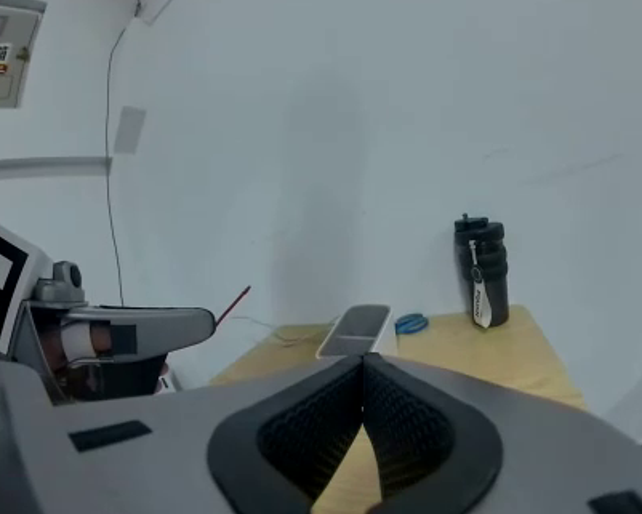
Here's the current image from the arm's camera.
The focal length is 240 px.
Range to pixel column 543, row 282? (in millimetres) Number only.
349
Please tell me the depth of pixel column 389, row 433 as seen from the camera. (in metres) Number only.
0.081
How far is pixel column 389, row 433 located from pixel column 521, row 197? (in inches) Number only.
18.0
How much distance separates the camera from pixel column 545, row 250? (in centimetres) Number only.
33.6
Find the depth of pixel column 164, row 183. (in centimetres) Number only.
80.7
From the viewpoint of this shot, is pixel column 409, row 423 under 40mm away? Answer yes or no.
No
